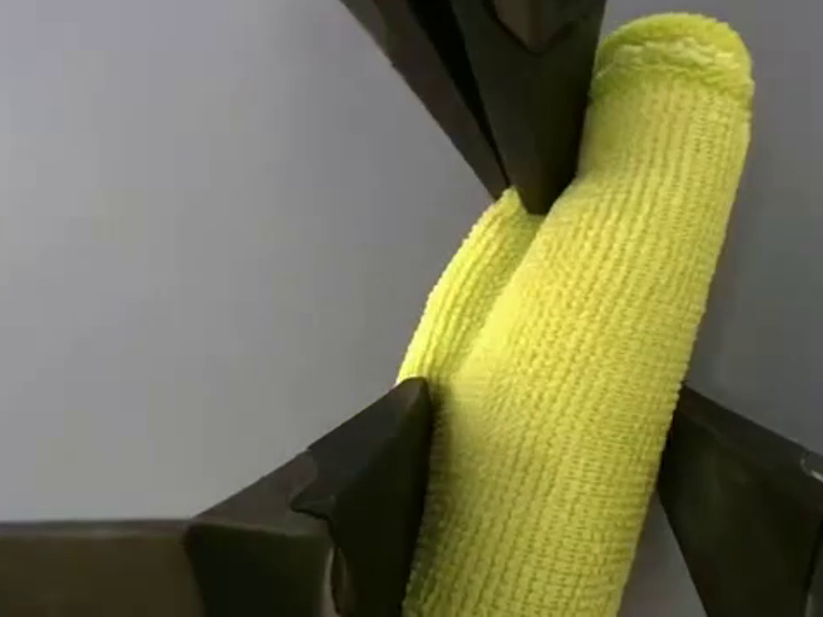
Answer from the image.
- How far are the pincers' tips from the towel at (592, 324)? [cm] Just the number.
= 3
